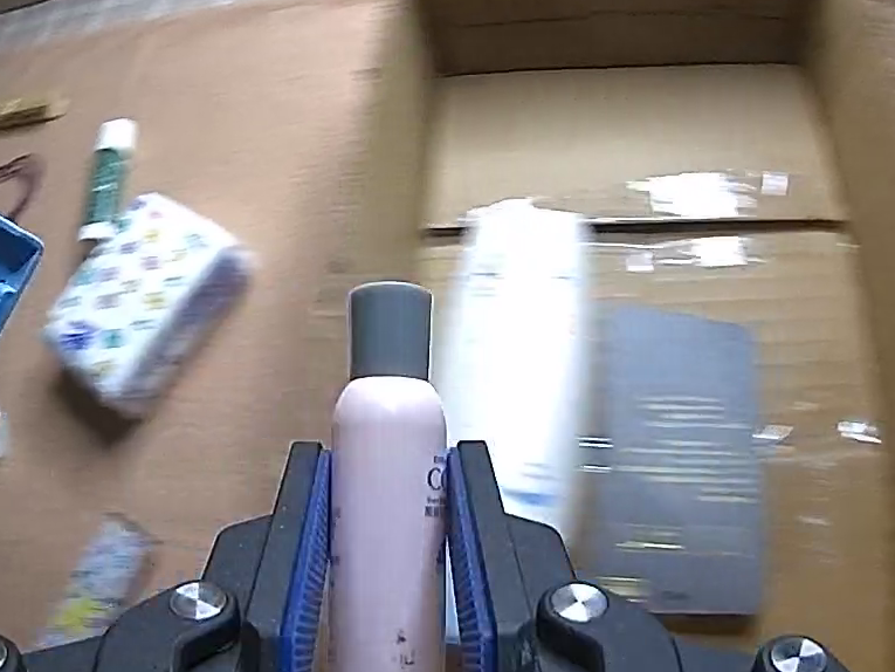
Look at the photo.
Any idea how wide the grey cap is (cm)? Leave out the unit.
1.5
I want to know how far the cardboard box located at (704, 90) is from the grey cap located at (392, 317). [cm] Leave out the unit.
19.9
